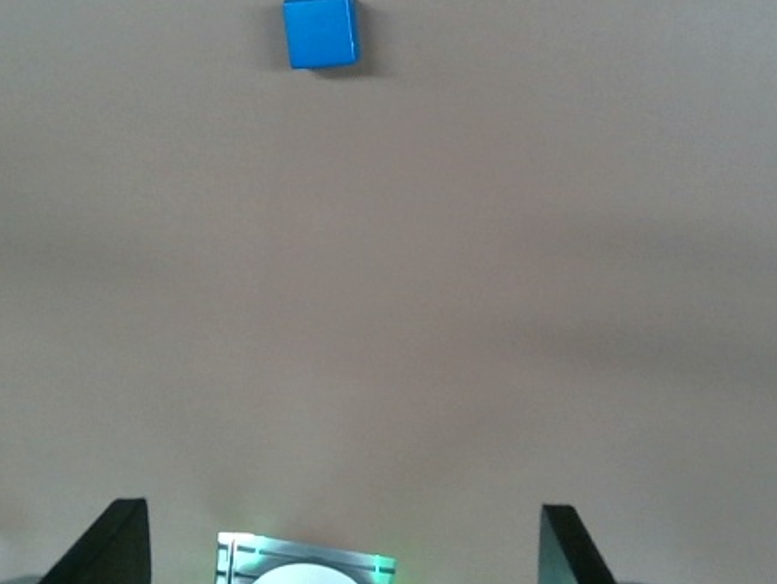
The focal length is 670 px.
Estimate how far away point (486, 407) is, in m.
0.66
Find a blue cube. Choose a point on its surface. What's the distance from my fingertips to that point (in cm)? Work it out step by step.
Where the fingertips would meet: at (351, 517), depth ≈ 16.4 cm
Blue cube: at (318, 31), depth ≈ 49.7 cm
Ahead = object depth - fingertip depth = 49.7 - 16.4 = 33.3 cm
Right of the fingertips ≈ -4.7 cm
Down from the fingertips ≈ -24.3 cm
Straight-line distance = √(ahead² + right² + down²) = √(33.3² + (-4.7)² + (-24.3)²) = 41.5 cm
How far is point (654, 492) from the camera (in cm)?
69.1
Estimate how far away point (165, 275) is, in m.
0.62
